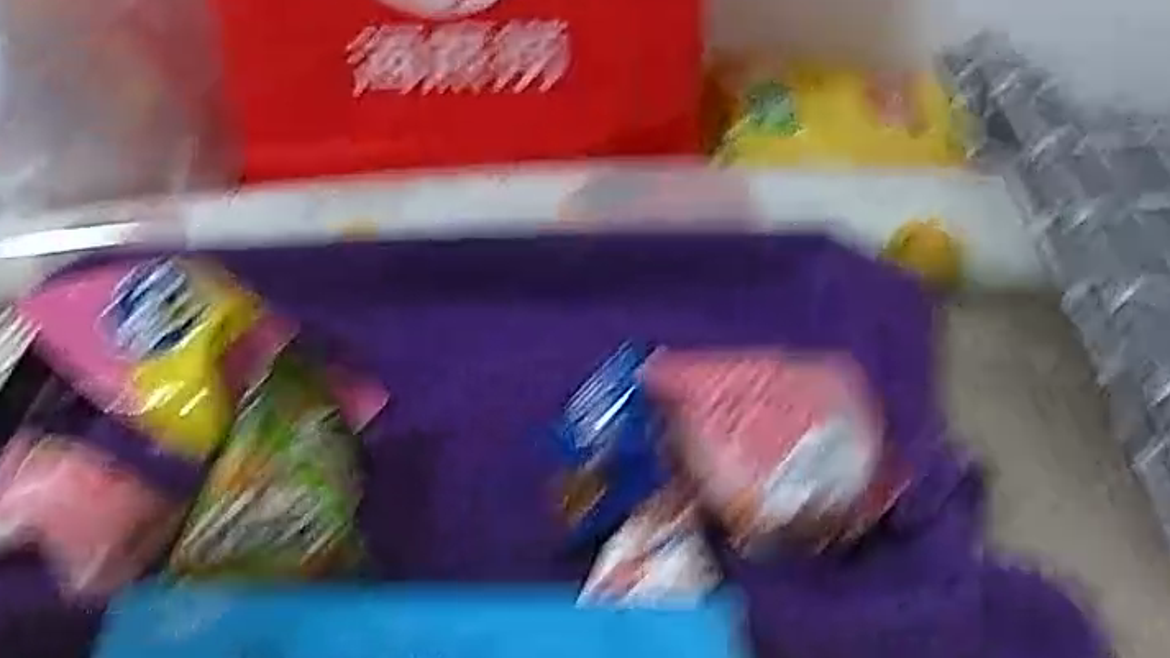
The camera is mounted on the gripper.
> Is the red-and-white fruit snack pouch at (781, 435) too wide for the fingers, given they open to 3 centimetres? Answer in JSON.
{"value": true}
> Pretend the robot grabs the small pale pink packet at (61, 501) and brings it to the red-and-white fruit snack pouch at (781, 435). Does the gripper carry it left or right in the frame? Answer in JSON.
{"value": "right"}
